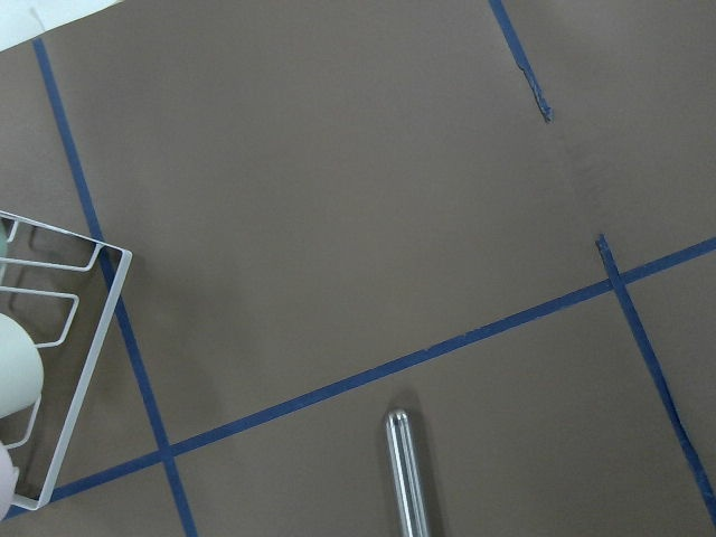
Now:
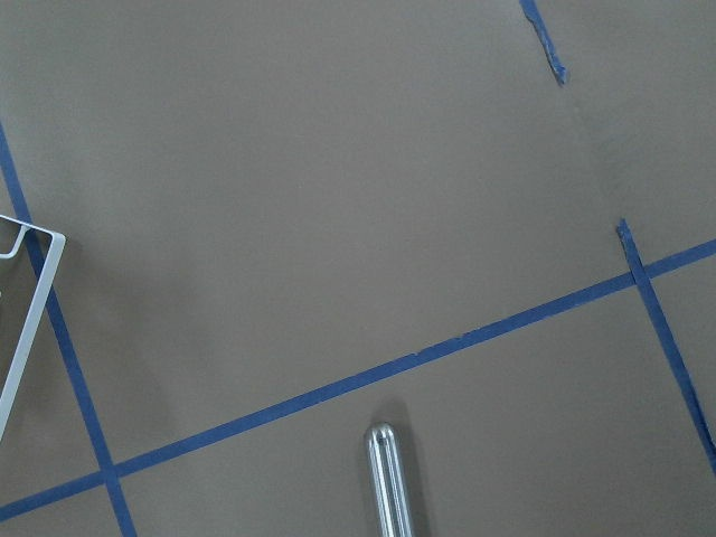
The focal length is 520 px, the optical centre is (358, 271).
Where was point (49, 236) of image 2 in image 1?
[120, 252]
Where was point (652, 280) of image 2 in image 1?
[627, 286]
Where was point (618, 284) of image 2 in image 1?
[598, 290]
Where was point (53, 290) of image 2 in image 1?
[121, 298]
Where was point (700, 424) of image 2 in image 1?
[672, 410]
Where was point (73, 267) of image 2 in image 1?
[137, 278]
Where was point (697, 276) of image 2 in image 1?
[666, 283]
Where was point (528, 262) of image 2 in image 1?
[521, 271]
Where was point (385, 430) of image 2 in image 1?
[400, 413]
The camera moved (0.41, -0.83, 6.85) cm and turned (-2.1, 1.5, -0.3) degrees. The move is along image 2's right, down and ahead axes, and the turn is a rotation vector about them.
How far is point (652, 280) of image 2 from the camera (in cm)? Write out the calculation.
In image 1: (627, 286)
Lens distortion: small
With the camera's turn undone = (627, 286) rotated by (2.1, -1.5, 0.3) degrees = (610, 268)
Parallax in x = 610 - 652 = -42 px
Pixels from centre = 610 - 358 = 252 px
Depth = (focal length * move right - pixels from centre * move ahead) / parallax = (520 * 0.41 - 252 * 6.85) / (-42) = (213.2 - 1726.2) / (-42) = -1513 / (-42) = 36.0 cm
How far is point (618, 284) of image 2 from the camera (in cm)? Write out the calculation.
In image 1: (598, 290)
Lens distortion: small
With the camera's turn undone = (598, 290) rotated by (2.1, -1.5, 0.3) degrees = (581, 272)
Parallax in x = 581 - 618 = -37 px
Pixels from centre = 581 - 358 = 223 px
Depth = (focal length * move right - pixels from centre * move ahead) / parallax = (520 * 0.41 - 223 * 6.85) / (-37) = (213.2 - 1527.55) / (-37) = -1314.35 / (-37) = 35.5 cm
